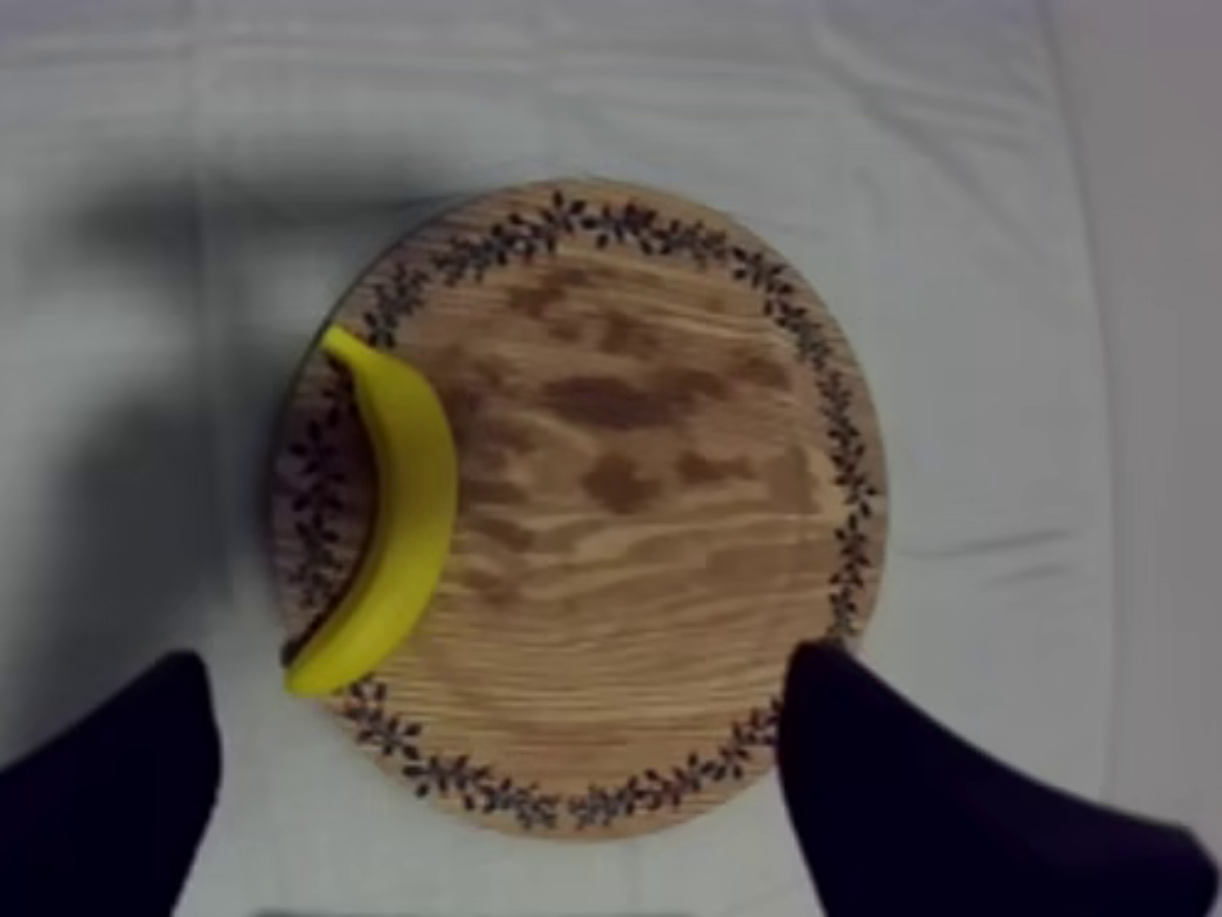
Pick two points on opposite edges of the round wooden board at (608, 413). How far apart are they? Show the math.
Actual size ≈ 30.3 cm
Opposite edges: (603, 837), (611, 183)
Size in pixels = √((611 - 603)² + (837 - 183)²) = 654 px
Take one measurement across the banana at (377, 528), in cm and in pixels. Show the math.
Actual size ≈ 12.5 cm
Opposite edges: (362, 674), (396, 359)
Size in pixels = √((396 - 362)² + (674 - 359)²) = 317 px
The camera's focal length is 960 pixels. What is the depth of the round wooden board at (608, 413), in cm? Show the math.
Distance = focal length · actual size / size in pixels = 960 · 30.3 / 654 = 44.5 cm
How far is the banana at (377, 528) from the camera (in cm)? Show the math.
Distance = focal length · actual size / size in pixels = 960 · 12.5 / 317 = 37.9 cm
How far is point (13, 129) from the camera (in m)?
0.35
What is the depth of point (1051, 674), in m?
0.53
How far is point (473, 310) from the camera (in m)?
0.41
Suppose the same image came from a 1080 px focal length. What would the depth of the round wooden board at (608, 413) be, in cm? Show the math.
Distance = focal length · actual size / size in pixels = 1080 · 30.3 / 654 = 50.0 cm
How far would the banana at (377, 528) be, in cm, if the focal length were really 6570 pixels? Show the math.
Distance = focal length · actual size / size in pixels = 6570 · 12.5 / 317 = 259.1 cm
